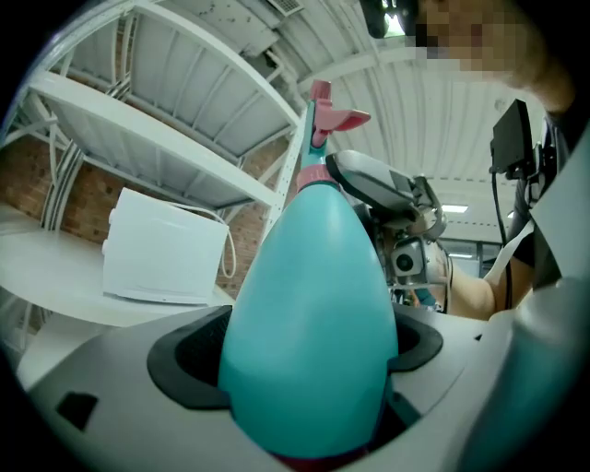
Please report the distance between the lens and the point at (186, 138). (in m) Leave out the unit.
0.243
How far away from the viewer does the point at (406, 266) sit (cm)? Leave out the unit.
11.6
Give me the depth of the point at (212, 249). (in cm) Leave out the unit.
35.6
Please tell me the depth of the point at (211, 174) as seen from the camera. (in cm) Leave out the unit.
32.0
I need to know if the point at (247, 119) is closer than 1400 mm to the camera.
yes
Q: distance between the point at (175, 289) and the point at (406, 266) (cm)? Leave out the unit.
46.4
